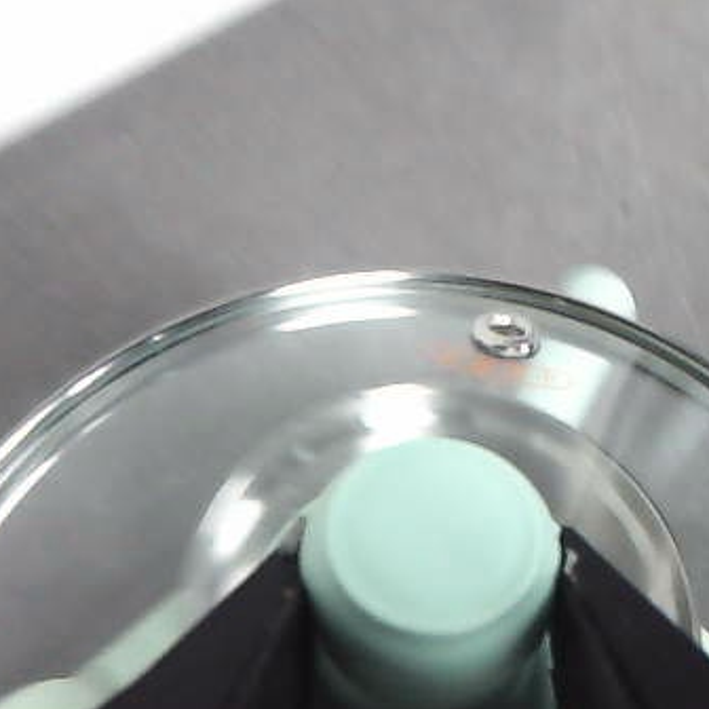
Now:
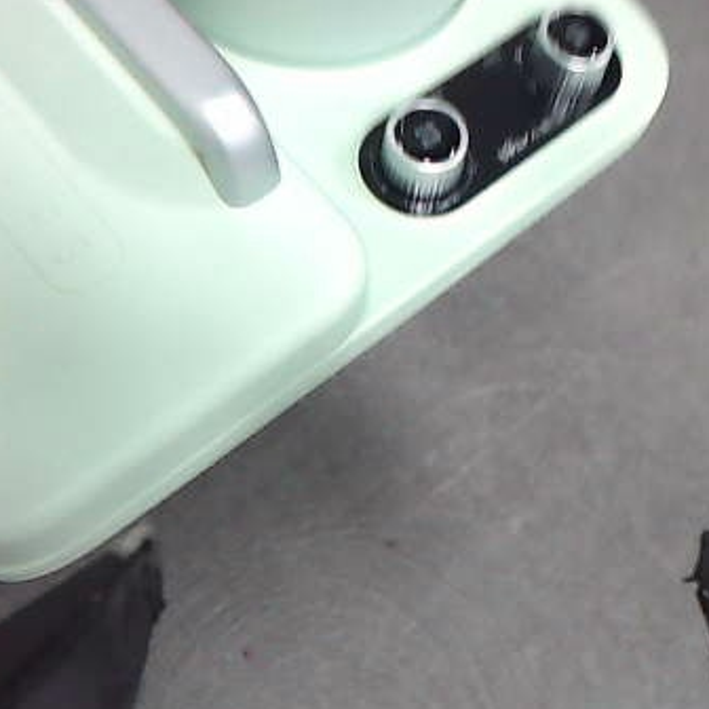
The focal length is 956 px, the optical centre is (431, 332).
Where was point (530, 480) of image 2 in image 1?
out of view
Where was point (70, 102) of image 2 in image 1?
out of view
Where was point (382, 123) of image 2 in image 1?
out of view
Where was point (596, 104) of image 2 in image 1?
out of view
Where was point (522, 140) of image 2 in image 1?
out of view
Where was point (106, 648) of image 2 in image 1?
on the gripper
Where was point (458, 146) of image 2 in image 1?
out of view
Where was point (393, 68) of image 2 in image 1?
out of view
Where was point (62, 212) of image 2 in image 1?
out of view
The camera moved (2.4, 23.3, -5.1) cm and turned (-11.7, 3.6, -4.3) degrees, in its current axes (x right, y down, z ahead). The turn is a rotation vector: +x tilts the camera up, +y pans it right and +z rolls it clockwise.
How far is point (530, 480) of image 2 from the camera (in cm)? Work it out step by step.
Same point in image 1: out of view, so can't triangulate
Depth by eye: about 40.2 cm
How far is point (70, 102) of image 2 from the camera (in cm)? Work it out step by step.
Same point in image 1: out of view, so can't triangulate
Depth by eye: about 33.9 cm
